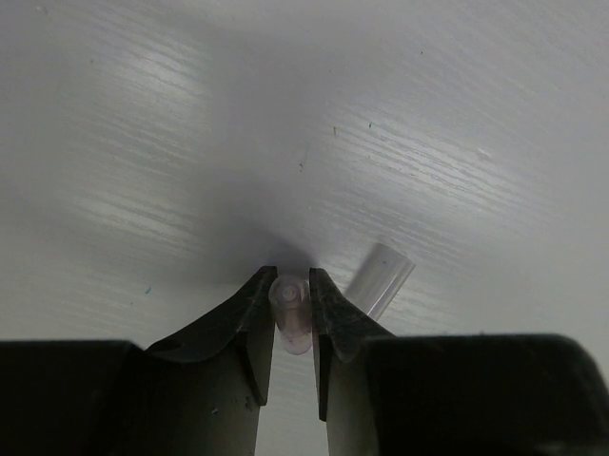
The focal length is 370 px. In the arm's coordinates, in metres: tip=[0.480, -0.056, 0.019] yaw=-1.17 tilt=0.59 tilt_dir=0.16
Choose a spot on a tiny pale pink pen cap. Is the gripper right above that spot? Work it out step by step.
Tiny pale pink pen cap: pixel (290, 312)
Spot straight below the gripper: (292, 273)
Error right in the picture ~ -0.003 m
Error up in the picture ~ -0.005 m
Picture right, in the arm's axes = (cos(yaw), sin(yaw)) = (cos(-1.17), sin(-1.17)) = (0.390, -0.921)
Picture up, in the arm's axes = (-sin(yaw), cos(yaw)) = (0.921, 0.390)
Move = error right * picture right + error up * picture up = -0.003 * (0.390, -0.921) + (-0.005) * (0.921, 0.390) = (-0.006, 0.001) m
Goal = tip + move = (0.480, -0.056) + (-0.006, 0.001) = (0.474, -0.055) m
Length of the move = sqrt((-0.006)**2 + 0.001**2) = 0.006 m
Lined up (within 0.02 m)? 0.006 < 0.02, so yes
